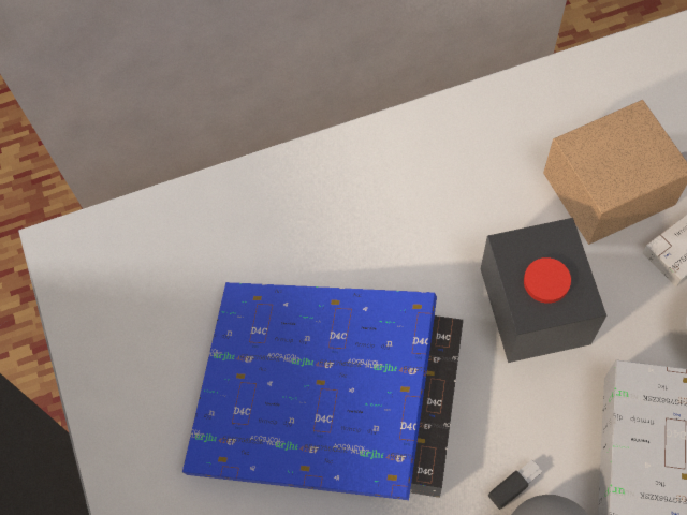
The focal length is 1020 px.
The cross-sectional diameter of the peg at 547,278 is 3.4 cm.
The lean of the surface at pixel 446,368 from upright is 90°.
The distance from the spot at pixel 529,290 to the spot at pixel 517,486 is 14.7 cm.
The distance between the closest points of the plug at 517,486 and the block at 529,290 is 8.1 cm.
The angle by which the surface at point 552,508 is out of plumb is 53°.
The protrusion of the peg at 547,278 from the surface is 0.6 cm.
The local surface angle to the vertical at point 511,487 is 89°.
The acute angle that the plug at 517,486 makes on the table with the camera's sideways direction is 38°.
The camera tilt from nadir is 24°.
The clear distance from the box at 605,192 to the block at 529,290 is 2.4 cm.
